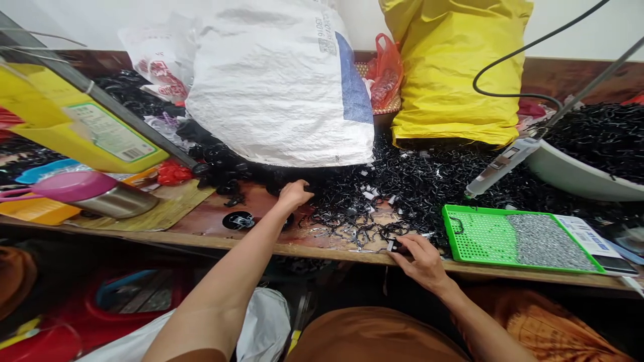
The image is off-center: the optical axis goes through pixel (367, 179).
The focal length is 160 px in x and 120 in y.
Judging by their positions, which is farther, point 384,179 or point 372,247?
point 384,179

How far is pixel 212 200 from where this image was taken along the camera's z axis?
16.08 inches

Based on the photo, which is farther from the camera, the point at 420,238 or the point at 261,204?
the point at 261,204

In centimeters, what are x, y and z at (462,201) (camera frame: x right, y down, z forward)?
(23.3, 7.1, 39.1)

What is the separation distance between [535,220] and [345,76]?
61.1 cm

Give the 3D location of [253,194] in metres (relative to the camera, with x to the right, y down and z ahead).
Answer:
(-0.307, 0.056, 0.432)

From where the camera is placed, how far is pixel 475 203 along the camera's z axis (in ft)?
1.28

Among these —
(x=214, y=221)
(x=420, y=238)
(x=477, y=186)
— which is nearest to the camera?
(x=420, y=238)

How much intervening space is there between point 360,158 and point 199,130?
468 mm

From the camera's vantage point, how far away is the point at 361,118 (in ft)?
1.32

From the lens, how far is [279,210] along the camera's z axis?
281 millimetres

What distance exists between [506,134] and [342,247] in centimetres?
54.0

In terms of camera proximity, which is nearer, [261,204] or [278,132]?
[278,132]

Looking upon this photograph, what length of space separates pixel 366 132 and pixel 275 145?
21.4 centimetres

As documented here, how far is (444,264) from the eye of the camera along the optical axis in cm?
29.9

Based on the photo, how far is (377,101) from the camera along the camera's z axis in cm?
49.4

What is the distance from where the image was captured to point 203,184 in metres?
0.43

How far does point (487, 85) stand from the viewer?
40.4cm

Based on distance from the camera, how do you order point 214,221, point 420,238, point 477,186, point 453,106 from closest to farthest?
point 420,238 → point 477,186 → point 214,221 → point 453,106

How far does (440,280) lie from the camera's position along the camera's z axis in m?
0.25

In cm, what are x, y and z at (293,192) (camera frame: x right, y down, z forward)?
(-14.7, 3.7, 32.2)

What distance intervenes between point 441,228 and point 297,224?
0.32 meters

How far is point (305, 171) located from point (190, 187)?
0.983 feet
